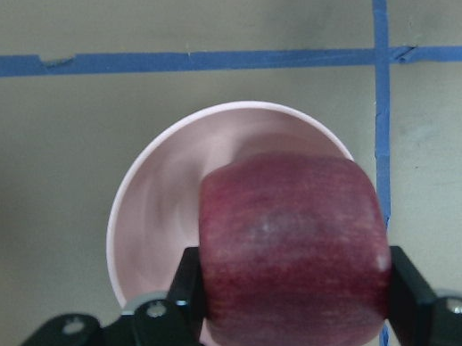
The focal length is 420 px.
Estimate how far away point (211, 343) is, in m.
0.186
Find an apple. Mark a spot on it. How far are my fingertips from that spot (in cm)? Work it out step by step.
Where the fingertips would meet: at (292, 270), depth ≈ 15.9 cm
Apple: at (295, 261), depth ≈ 13.1 cm
Forward = object depth - fingertip depth = 13.1 - 15.9 = -2.8 cm
Right of the fingertips ≈ -0.1 cm
Down from the fingertips ≈ -1.0 cm
Distance = sqrt(forward^2 + right^2 + down^2) = sqrt((-2.8)^2 + (-0.1)^2 + (-1.0)^2) = 3.0 cm
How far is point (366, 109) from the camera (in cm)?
25.4
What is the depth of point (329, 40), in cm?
24.2
